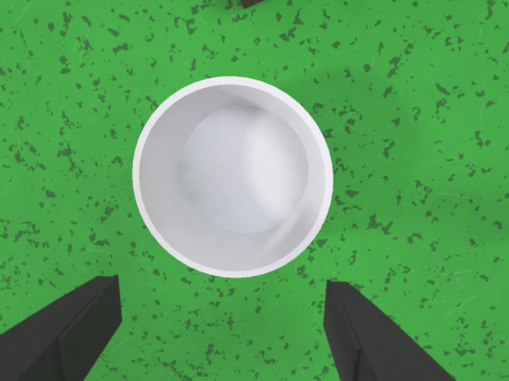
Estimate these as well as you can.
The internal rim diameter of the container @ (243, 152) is 7 cm.
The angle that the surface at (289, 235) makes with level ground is 83 deg.
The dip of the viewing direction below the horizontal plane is 78 deg.
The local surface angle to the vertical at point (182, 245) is 5 deg.
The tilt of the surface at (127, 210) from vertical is 90 deg.
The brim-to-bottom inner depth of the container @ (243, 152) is 4 cm.
